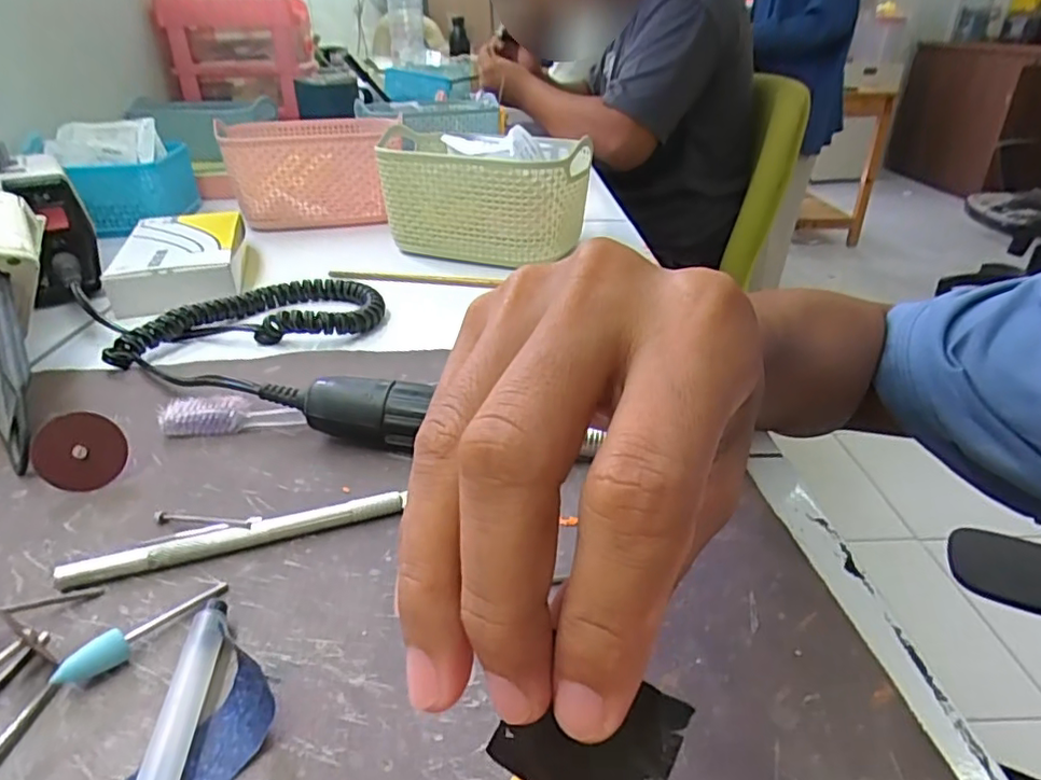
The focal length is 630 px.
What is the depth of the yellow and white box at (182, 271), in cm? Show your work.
Edge pixels: (102, 275), (242, 261)
Physical span ~ 10.7 cm
Span in pixels = sqrt((242 - 102)**2 + (275 - 261)**2) = 141 px
Distance = focal length * physical span / span in pixels = 630 * 10.7 / 141 = 47.8 cm
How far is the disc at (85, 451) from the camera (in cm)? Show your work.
Edge pixels: (29, 452), (129, 451)
Physical span ~ 4.0 cm
Span in pixels = sqrt((129 - 29)**2 + (452 - 451)**2) = 100 px
Distance = focal length * physical span / span in pixels = 630 * 4.0 / 100 = 25.2 cm
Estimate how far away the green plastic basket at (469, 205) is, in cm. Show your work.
Edge pixels: (380, 187), (586, 205)
Physical span ~ 17.3 cm
Span in pixels = sqrt((586 - 380)**2 + (205 - 187)**2) = 207 px
Distance = focal length * physical span / span in pixels = 630 * 17.3 / 207 = 52.7 cm
